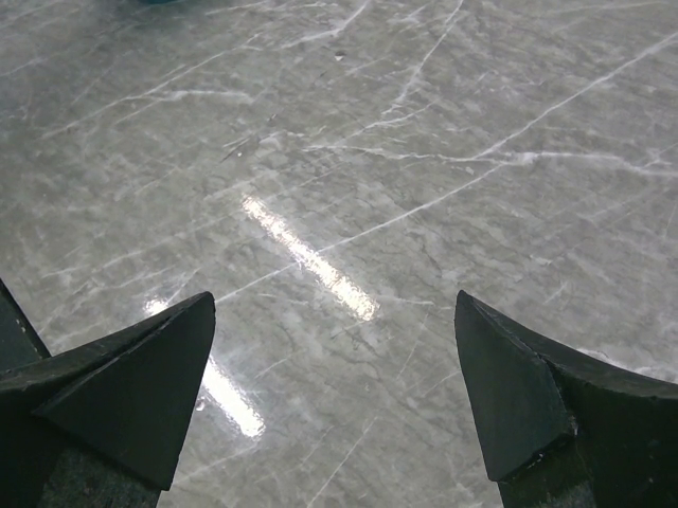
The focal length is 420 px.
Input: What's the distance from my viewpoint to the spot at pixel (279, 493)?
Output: I'd say 307mm.
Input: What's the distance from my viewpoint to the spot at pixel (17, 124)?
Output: I'd say 490mm.
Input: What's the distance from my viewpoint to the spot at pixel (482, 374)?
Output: I'd say 118mm.
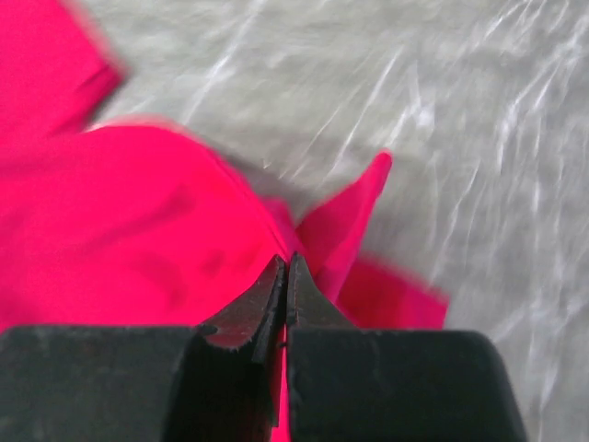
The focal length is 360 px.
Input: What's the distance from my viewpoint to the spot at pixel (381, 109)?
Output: I'd say 274mm.
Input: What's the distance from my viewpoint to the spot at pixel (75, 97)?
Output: I'd say 290mm.
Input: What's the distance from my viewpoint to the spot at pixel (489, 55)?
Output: I'd say 268mm.
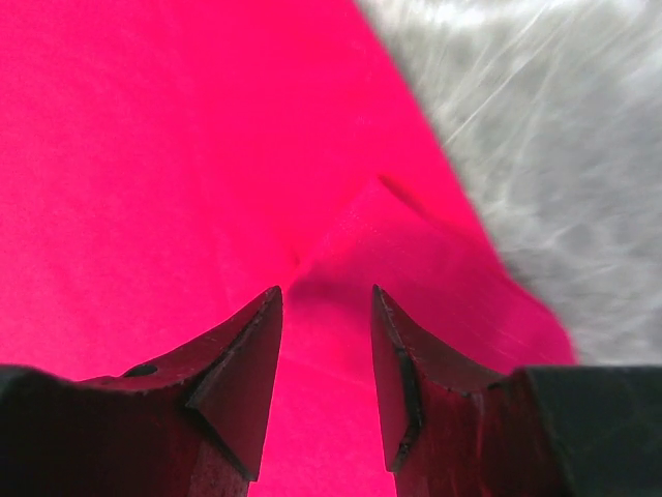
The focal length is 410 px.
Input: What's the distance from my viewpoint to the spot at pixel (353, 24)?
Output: I'd say 137mm.
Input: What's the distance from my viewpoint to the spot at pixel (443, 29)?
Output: I'd say 135mm.
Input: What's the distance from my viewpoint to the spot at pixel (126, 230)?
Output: I'd say 180mm.
